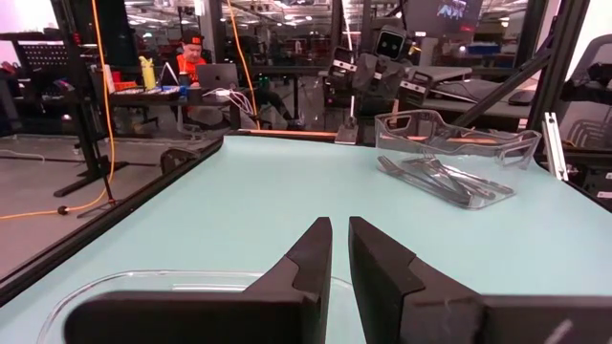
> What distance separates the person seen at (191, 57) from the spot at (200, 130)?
About 0.7 m.
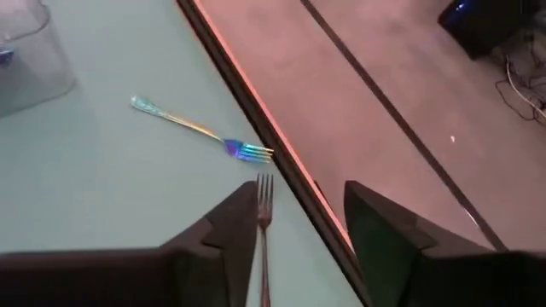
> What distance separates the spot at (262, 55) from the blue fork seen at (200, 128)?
About 1.3 m.
